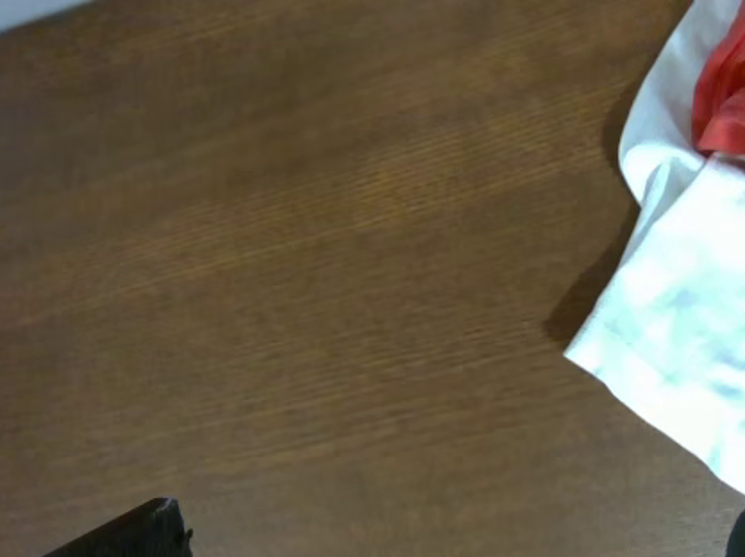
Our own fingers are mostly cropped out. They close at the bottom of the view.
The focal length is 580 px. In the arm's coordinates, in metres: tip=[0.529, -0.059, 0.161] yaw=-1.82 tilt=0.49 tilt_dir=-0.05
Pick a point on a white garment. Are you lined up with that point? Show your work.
White garment: at (706, 340)
Spot straight below the gripper: (498, 416)
Gap right in the image ~ 0.085 m
Gap up in the image ~ 0.033 m
Image right, in the arm's axes = (cos(yaw), sin(yaw)) = (cos(-1.82), sin(-1.82)) = (-0.247, -0.969)
Image up, in the arm's axes = (-sin(yaw), cos(yaw)) = (0.969, -0.247)
Move = gap right * image right + gap up * image up = 0.085 * (-0.247, -0.969) + 0.033 * (0.969, -0.247) = (0.011, -0.091) m
Goal = tip + move = (0.529, -0.059) + (0.011, -0.091) = (0.540, -0.150) m
Length of the move = sqrt(0.011**2 + (-0.091)**2) = 0.092 m
Lined up (within 0.02 m)? 0.092 >= 0.02, so no
